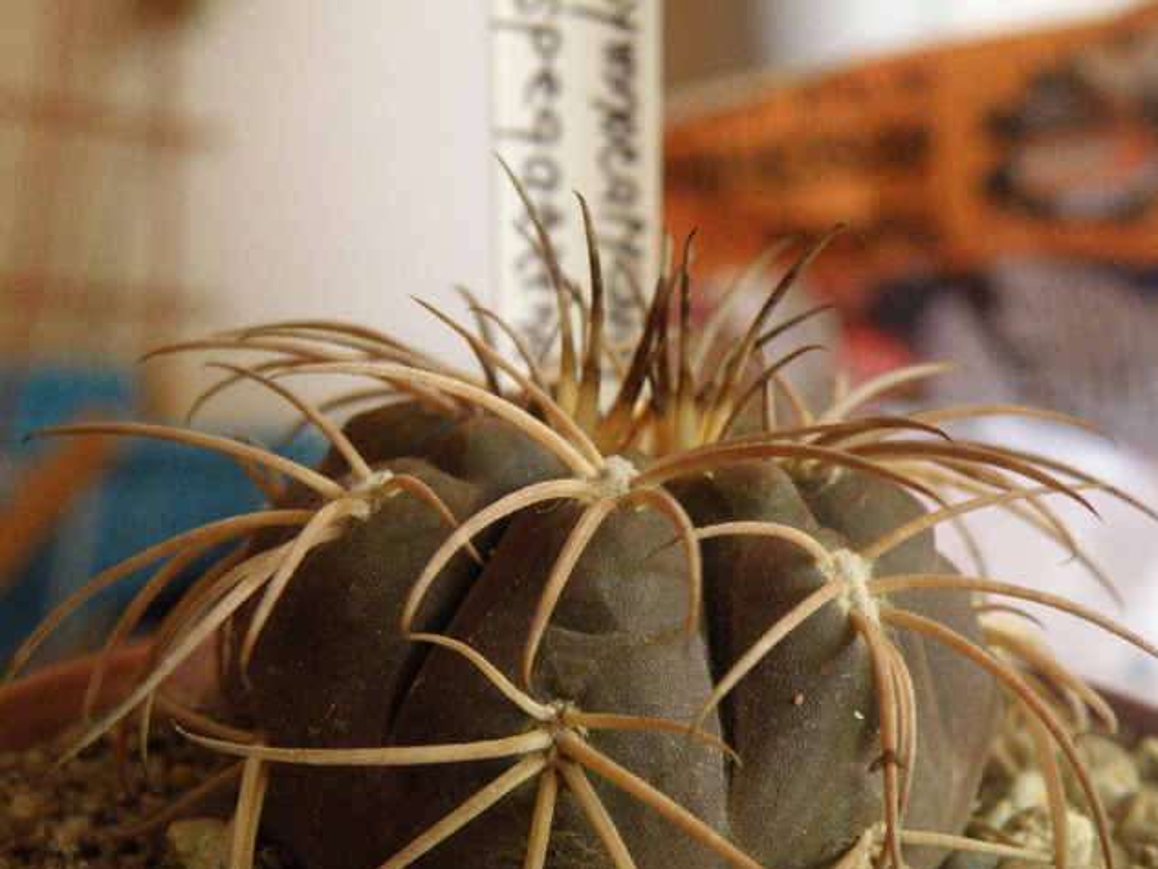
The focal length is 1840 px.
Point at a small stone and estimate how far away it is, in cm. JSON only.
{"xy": [1045, 835], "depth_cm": 14.8}
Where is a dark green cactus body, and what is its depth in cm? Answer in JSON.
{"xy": [605, 670], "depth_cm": 11.9}
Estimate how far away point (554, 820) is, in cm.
12.0
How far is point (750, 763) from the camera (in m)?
0.122
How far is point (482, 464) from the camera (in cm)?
13.1
